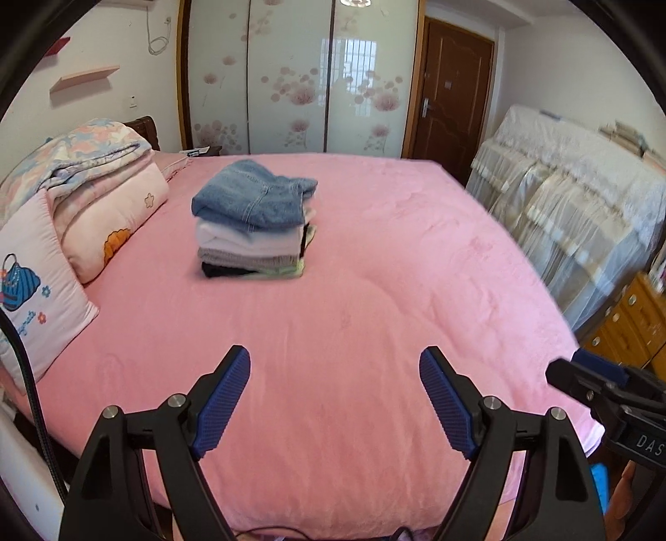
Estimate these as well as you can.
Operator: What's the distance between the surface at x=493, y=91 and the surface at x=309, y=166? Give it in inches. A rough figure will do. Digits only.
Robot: 108
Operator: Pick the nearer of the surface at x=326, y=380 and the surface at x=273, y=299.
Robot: surface at x=326, y=380
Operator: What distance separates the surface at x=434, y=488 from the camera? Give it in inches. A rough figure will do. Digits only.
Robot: 12
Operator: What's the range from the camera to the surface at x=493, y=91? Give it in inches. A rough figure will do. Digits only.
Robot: 78
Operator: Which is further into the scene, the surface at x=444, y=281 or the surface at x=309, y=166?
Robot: surface at x=309, y=166
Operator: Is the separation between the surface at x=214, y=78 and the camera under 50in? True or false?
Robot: false
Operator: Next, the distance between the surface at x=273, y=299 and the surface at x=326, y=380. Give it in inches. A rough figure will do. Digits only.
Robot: 10
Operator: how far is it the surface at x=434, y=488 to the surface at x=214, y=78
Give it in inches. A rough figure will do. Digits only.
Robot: 118
